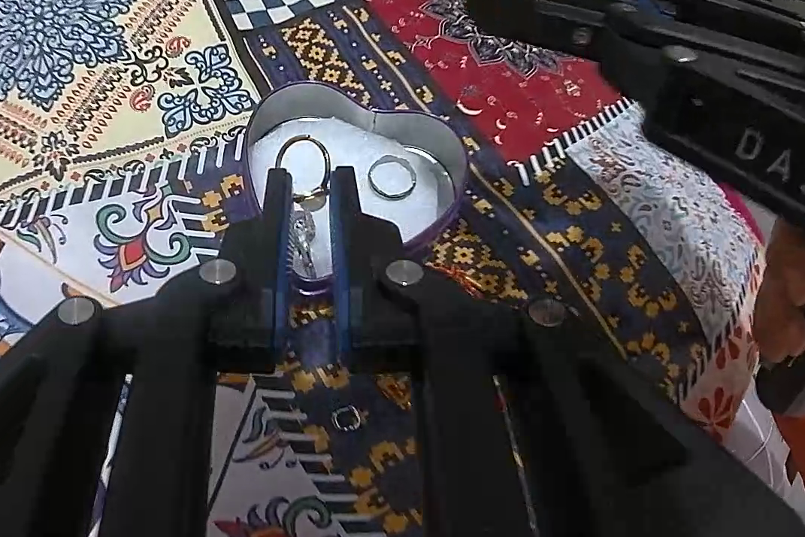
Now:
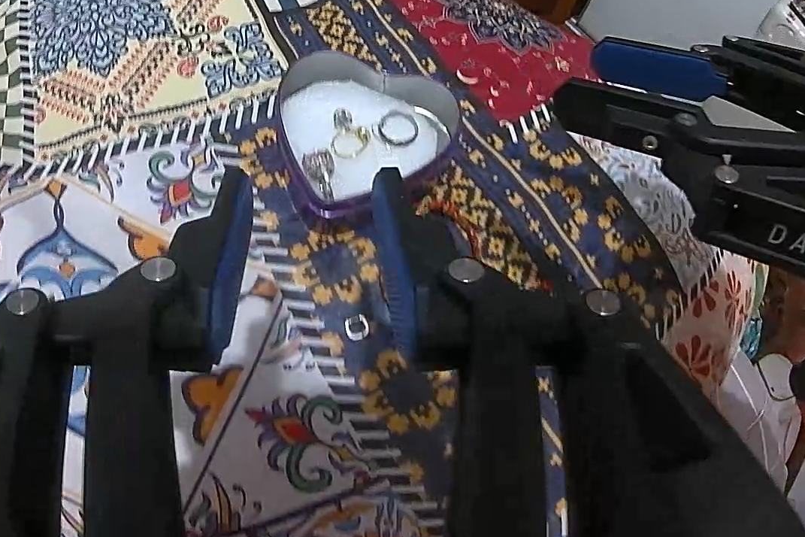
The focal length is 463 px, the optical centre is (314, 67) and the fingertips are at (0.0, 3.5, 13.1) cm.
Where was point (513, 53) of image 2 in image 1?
[519, 76]
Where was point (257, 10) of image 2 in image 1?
[224, 29]
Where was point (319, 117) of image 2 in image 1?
[296, 163]
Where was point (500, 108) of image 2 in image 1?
[509, 145]
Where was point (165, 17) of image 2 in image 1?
[118, 38]
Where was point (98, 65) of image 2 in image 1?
[41, 96]
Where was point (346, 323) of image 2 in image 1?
[333, 414]
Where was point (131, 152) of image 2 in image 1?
[75, 203]
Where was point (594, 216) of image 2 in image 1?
[617, 269]
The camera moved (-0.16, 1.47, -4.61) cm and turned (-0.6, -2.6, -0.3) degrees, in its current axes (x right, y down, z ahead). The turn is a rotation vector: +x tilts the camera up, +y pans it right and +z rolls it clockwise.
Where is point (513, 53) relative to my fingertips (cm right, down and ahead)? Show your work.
Same point in image 1: (519, 76)
Lens distortion: small
Without the rotation = (519, 76) rotated by (0.6, 2.6, 0.3) degrees = (545, 72)
Parallax in x = 545 - 513 = 32 px
Pixels from centre = 545 - 314 = 231 px
Depth = (focal length * move right - pixels from centre * move ahead) / parallax = (463 * (-0.16) - 231 * (-4.61)) / 32 = (-74.08 - (-1064.91)) / 32 = 990.83 / 32 = 31.0 cm
Right of the camera ≈ 14.2 cm
Down from the camera ≈ -1.0 cm
Offset = (right, down, depth) - fingertips = (14.2, -1.0, 31.0) - (0.0, 3.5, 13.1) = (14.2, -4.5, 17.9) cm
Would the fingertips close on that exact spot? no
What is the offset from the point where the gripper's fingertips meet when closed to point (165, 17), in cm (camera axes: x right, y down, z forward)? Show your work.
Same point in image 1: (118, 38)
Lens distortion: too large to triangulate
Depth by eye ≈ 31.4 cm
Right of the camera ≈ -10.5 cm
Down from the camera ≈ -3.5 cm
Offset = (right, down, depth) - fingertips = (-10.5, -3.5, 31.4) - (0.0, 3.5, 13.1) = (-10.5, -7.0, 18.3) cm
Would the fingertips close on that exact spot? no
